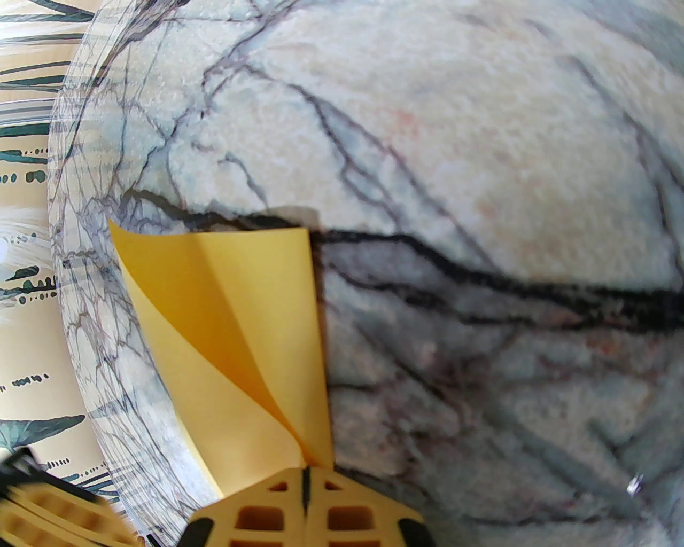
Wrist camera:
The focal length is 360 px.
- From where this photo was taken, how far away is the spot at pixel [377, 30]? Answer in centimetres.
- roughly 5.7 cm
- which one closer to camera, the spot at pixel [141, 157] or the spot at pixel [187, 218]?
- the spot at pixel [187, 218]
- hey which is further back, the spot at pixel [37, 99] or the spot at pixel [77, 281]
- the spot at pixel [37, 99]
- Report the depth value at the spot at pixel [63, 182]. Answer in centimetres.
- roughly 30.4 cm
